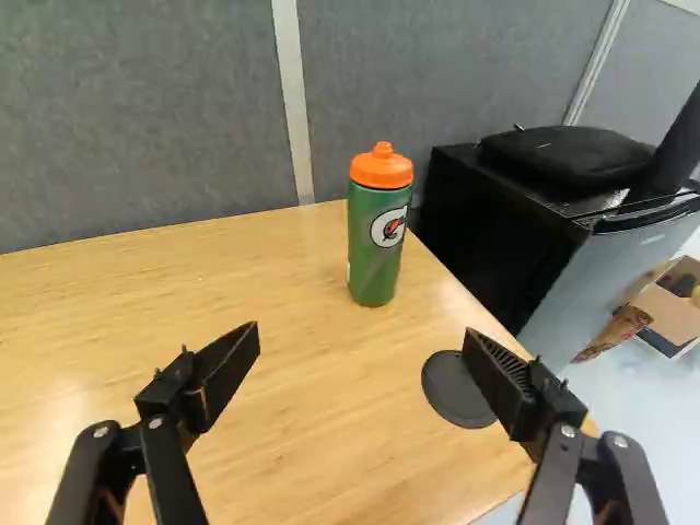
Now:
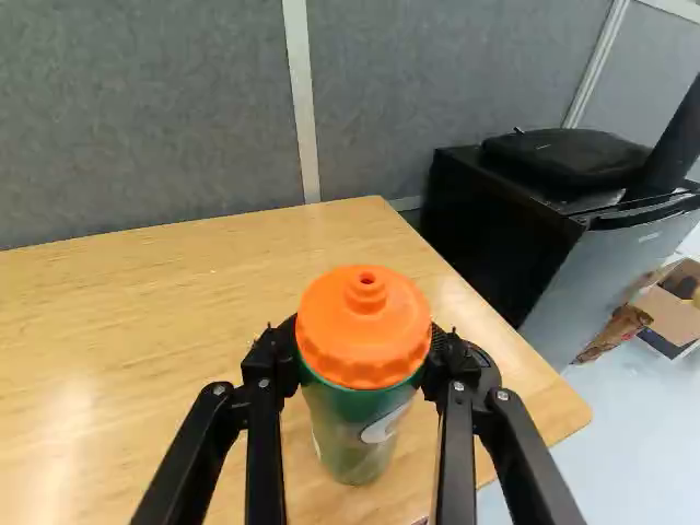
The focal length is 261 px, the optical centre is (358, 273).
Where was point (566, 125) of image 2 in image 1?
[566, 122]
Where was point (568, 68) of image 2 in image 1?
[568, 63]
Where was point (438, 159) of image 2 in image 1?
[435, 157]
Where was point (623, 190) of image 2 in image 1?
[627, 191]
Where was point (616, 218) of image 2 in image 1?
[620, 220]
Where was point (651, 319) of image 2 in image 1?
[650, 319]
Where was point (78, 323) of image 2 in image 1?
[58, 336]
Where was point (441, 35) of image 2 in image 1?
[438, 29]
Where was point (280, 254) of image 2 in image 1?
[272, 259]
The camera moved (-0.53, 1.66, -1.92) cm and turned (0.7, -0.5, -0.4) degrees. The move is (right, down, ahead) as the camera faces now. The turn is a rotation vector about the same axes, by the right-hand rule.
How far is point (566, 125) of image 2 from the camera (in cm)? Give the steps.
Match in image 1: (566, 122)
Lens distortion: small
With the camera's turn undone = (566, 122) rotated by (-0.7, 0.5, 0.4) degrees = (569, 127)
Shift in x = 569 − 566 = 3 px, too small to triangulate
Estimated depth ≈ 83.0 cm
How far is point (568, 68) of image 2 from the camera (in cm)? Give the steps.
Match in image 1: (568, 63)
Lens distortion: too large to triangulate
Estimated depth ≈ 71.2 cm
